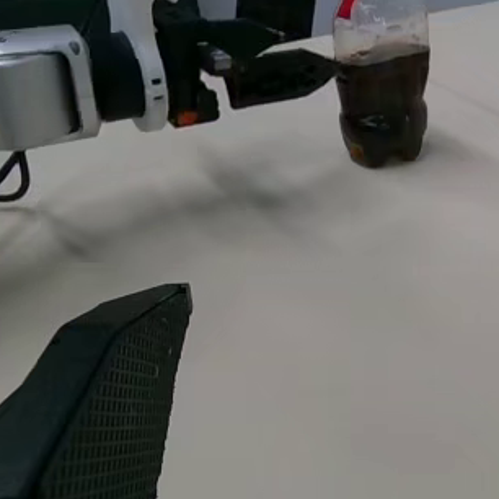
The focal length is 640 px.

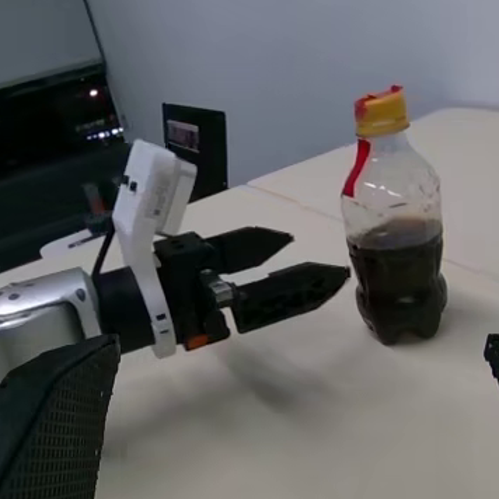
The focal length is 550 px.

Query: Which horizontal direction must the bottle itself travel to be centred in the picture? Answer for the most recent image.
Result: left
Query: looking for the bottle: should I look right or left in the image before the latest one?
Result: right
